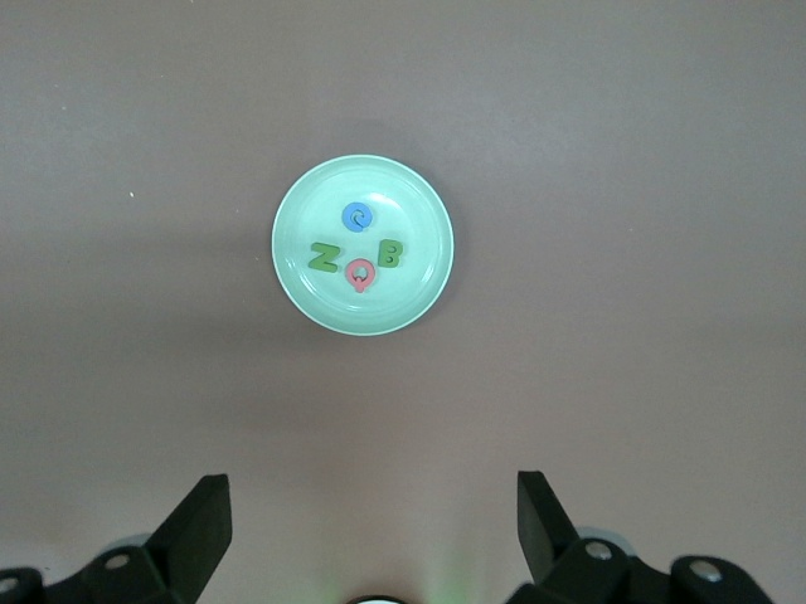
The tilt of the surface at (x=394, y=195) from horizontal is 6°.
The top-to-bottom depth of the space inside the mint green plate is 19 mm.
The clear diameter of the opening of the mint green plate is 187 mm.
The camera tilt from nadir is 14°.
